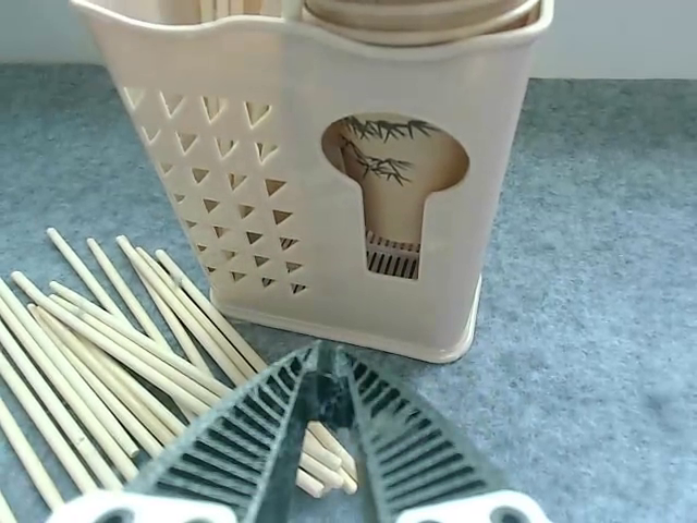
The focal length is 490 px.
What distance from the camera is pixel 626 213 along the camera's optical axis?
1.010 feet

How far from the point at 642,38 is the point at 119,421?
1.487 feet

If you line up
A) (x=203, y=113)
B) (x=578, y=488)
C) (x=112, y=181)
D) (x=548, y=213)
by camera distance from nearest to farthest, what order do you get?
(x=203, y=113) < (x=578, y=488) < (x=548, y=213) < (x=112, y=181)

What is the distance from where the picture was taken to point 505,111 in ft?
0.471

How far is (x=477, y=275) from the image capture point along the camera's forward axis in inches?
8.18

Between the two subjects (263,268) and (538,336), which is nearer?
(263,268)

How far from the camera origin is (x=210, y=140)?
17.6cm

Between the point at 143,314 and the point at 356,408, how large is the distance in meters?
0.196

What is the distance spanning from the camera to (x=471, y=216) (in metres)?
0.176

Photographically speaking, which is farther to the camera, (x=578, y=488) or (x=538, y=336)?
(x=538, y=336)

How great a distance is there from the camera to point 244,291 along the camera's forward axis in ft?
0.808

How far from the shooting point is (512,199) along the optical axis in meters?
0.321

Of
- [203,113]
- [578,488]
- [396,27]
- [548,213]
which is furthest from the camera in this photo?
[548,213]

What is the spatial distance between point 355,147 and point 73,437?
18.1 cm

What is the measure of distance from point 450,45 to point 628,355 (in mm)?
185

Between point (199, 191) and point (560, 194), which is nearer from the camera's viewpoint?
point (199, 191)

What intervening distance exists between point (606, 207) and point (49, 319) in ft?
1.083

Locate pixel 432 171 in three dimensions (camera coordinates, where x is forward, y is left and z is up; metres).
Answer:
(0.166, -0.024, 0.031)

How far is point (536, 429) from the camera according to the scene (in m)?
0.216

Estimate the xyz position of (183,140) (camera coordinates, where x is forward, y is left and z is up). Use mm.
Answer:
(181, 65, 45)

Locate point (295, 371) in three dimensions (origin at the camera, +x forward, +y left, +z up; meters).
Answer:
(0.121, 0.016, -0.027)

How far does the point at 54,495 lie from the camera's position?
204 mm

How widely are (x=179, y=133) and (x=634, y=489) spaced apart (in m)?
0.224
